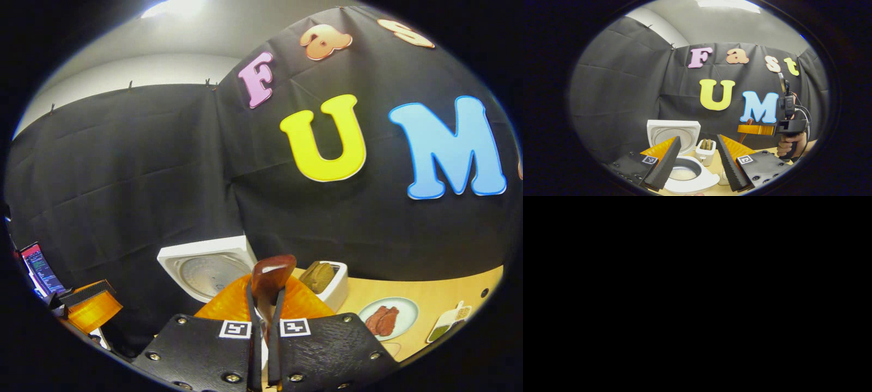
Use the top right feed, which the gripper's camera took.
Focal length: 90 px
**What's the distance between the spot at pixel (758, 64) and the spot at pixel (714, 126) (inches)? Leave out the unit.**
35.0

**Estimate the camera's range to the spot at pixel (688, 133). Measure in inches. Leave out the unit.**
16.4

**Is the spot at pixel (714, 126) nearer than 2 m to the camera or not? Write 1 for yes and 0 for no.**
1

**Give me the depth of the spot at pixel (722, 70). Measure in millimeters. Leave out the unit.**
857

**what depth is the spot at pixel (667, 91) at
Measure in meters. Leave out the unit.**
1.012

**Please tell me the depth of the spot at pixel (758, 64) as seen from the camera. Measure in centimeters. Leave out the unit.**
69.6

